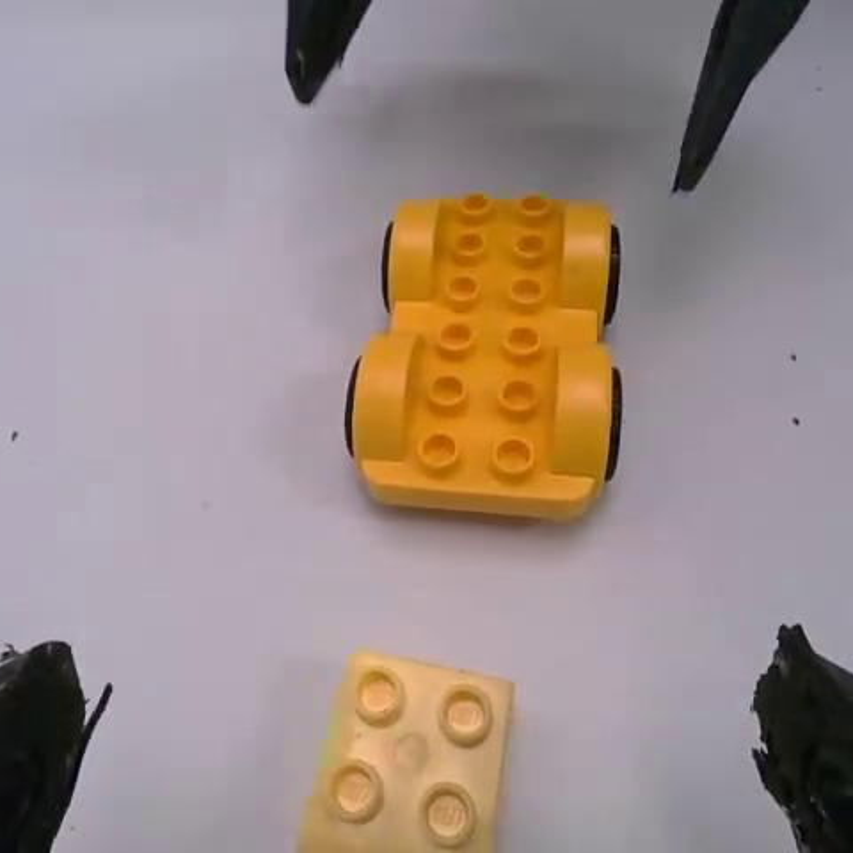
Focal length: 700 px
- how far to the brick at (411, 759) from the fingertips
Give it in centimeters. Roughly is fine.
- Something like 4 cm.
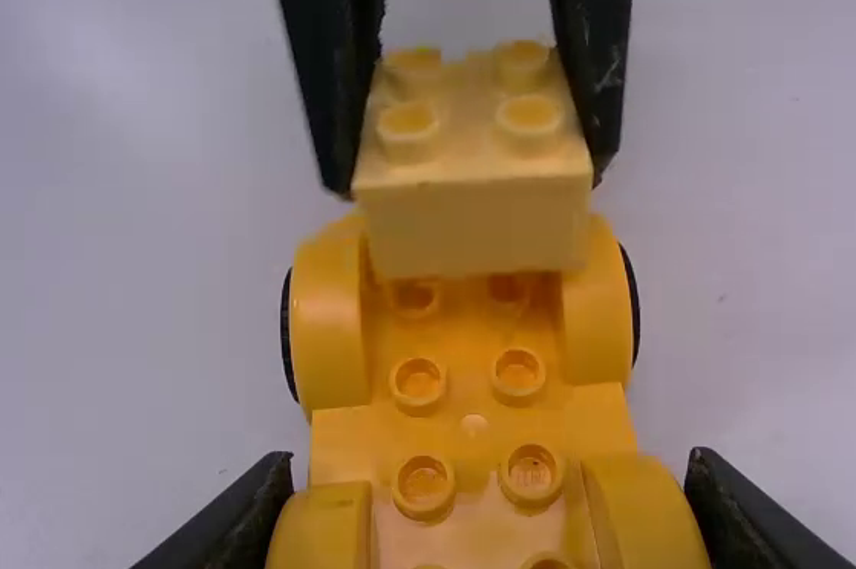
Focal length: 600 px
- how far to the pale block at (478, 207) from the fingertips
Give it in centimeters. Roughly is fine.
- Something like 4 cm.
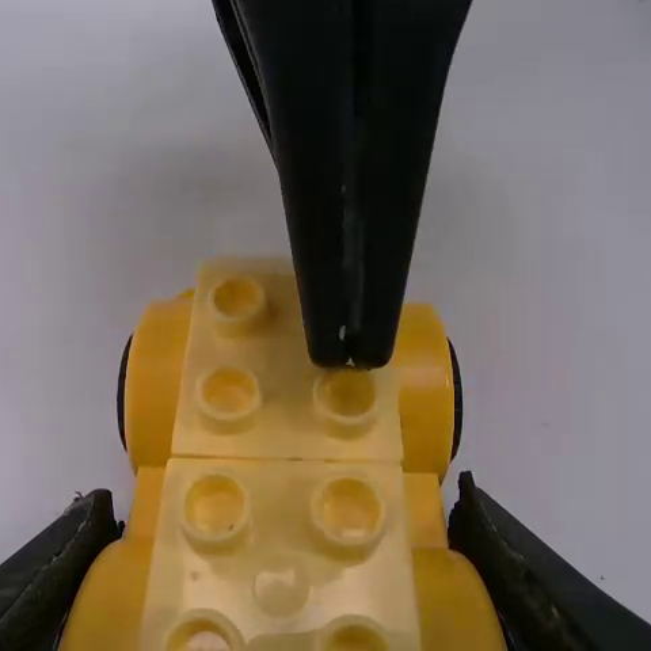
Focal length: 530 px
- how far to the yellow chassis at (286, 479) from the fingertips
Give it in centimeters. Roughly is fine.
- Something like 3 cm.
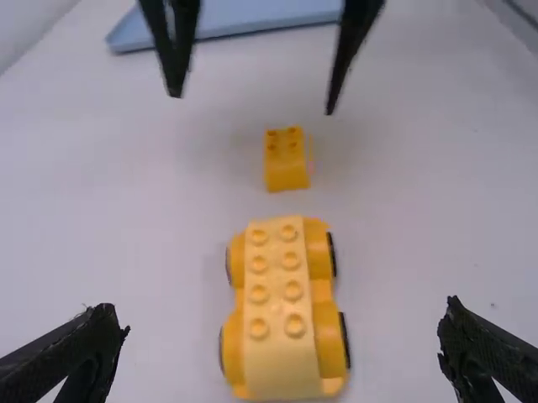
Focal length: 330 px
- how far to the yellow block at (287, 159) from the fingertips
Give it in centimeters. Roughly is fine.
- Something like 16 cm.
